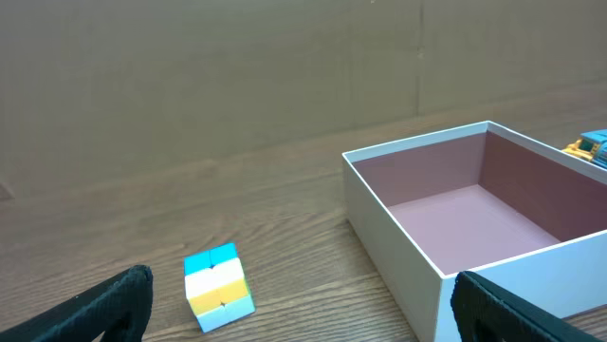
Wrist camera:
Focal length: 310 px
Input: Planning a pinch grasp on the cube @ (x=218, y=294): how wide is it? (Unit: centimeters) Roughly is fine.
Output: approximately 5 centimeters
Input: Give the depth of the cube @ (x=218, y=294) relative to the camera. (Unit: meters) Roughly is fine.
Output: approximately 0.26 meters
